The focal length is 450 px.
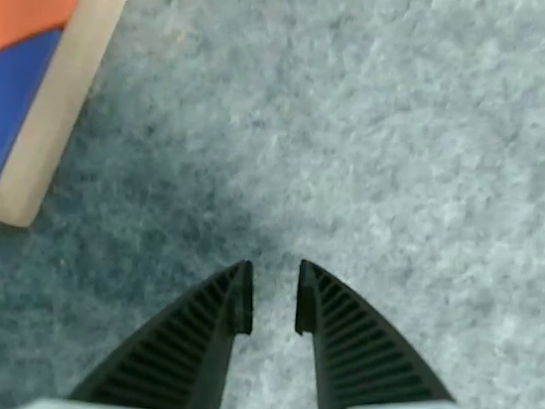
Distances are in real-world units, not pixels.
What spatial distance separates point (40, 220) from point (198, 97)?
0.06 metres

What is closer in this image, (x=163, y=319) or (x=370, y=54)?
(x=163, y=319)

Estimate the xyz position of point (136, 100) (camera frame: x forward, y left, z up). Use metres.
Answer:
(0.142, 0.043, 0.033)

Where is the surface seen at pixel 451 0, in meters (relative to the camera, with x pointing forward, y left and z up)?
(0.150, -0.061, 0.070)

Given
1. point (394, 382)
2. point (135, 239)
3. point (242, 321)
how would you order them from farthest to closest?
point (135, 239) → point (242, 321) → point (394, 382)

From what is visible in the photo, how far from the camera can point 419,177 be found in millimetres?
144

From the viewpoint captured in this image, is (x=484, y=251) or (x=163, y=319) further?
(x=484, y=251)

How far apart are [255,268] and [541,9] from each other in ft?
0.44

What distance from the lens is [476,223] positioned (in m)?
0.14

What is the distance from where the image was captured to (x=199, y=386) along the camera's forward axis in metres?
0.09

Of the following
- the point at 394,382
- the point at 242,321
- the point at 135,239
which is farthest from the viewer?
the point at 135,239

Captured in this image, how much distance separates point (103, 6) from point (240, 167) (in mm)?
63

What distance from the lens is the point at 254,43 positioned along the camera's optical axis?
14.5 cm

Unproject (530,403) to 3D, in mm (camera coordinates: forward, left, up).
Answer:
(139, -80, -62)

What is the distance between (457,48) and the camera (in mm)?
149

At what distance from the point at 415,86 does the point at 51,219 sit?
0.12 m

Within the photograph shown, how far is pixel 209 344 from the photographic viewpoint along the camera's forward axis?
9.4 cm

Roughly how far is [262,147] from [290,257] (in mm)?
36

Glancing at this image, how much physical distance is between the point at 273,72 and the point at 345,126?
2.9 cm

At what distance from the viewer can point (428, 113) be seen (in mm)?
146

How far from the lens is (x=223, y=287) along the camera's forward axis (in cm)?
11.5

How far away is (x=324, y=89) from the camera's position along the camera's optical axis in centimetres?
14.5

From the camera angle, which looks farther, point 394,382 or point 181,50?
point 181,50
